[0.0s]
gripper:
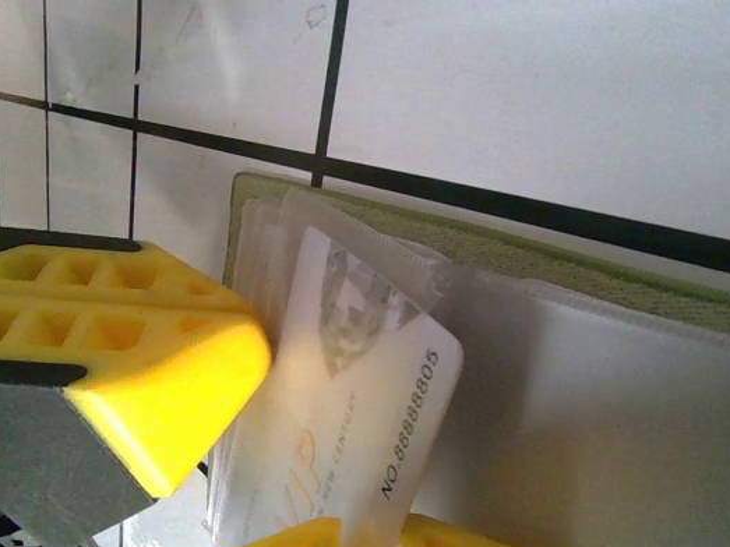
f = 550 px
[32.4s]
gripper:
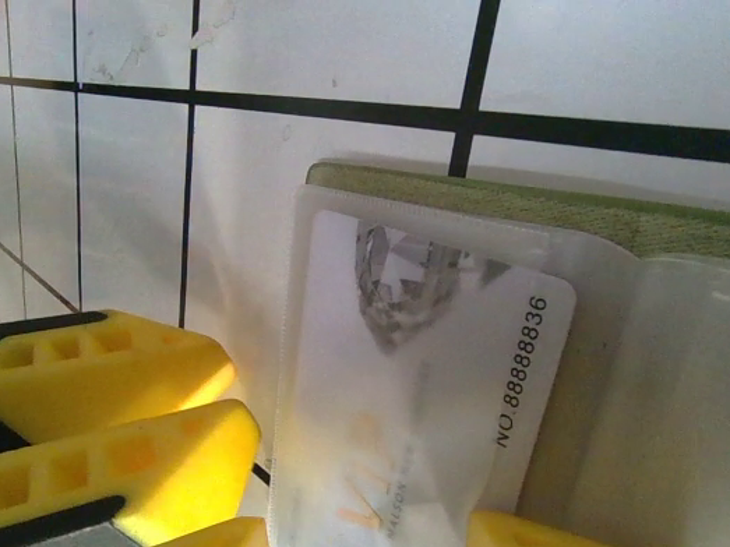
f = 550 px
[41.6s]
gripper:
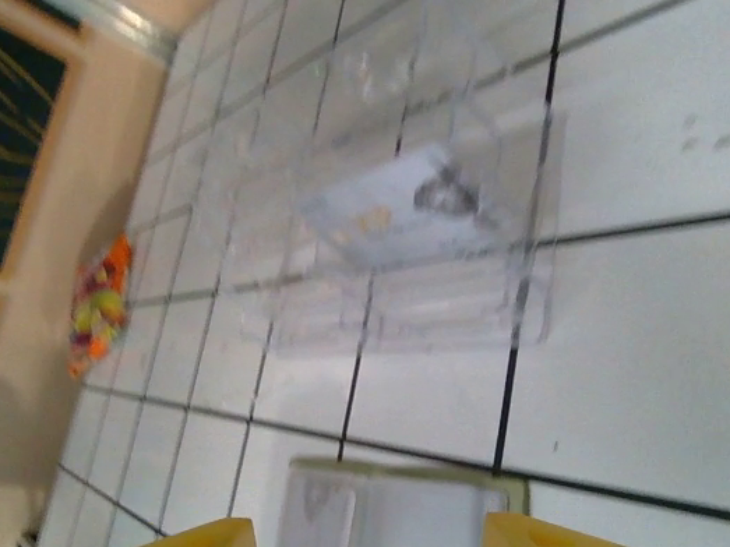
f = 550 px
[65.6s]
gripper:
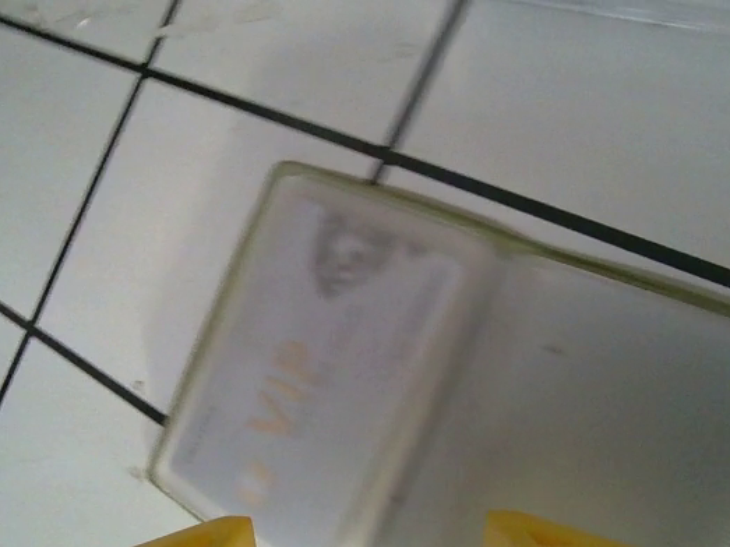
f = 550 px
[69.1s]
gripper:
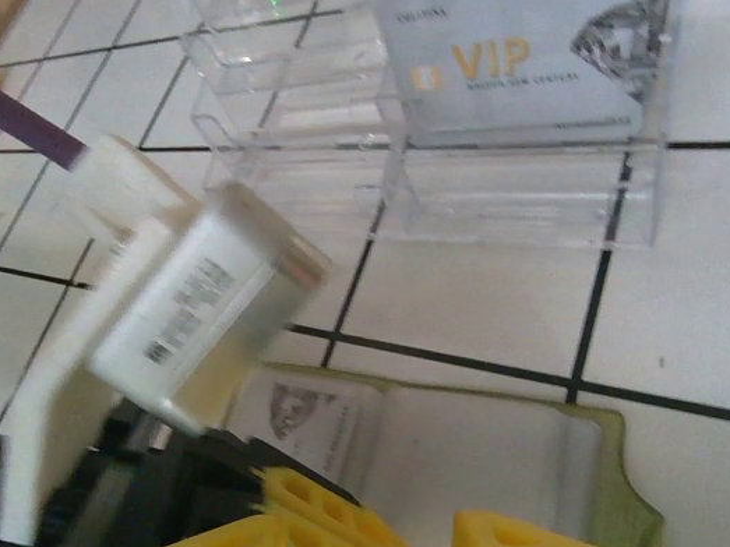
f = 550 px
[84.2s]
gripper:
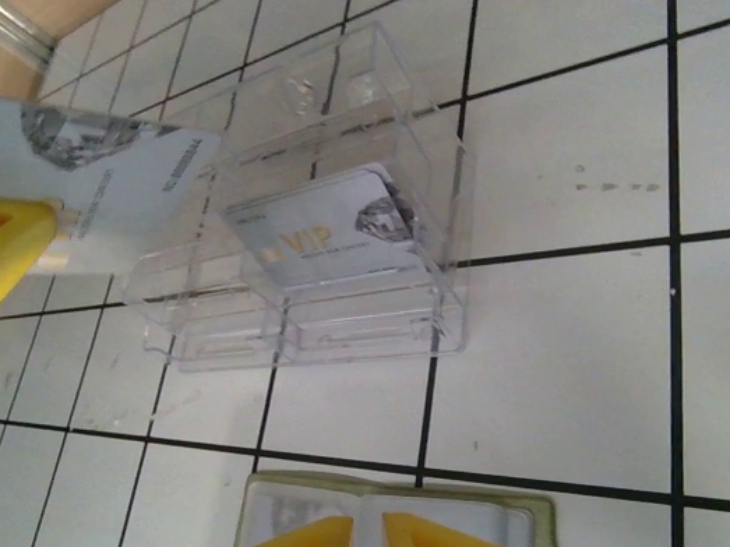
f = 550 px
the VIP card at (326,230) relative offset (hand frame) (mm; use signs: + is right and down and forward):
(-15, -7, +173)
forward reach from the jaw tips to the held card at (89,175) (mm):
75
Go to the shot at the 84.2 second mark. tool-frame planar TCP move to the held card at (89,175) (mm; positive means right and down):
(-69, -48)
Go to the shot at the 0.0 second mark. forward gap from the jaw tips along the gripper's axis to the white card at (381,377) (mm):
12
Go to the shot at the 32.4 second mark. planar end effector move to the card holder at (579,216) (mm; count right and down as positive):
(+31, -52)
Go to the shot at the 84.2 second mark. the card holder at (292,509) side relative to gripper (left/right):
left
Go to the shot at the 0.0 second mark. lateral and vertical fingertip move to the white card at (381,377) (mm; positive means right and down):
(+2, -26)
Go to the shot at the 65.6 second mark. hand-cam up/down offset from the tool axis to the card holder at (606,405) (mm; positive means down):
-6
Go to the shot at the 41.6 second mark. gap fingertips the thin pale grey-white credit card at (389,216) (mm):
171
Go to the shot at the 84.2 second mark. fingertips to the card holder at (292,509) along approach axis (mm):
130
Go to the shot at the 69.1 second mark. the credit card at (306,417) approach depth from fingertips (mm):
117
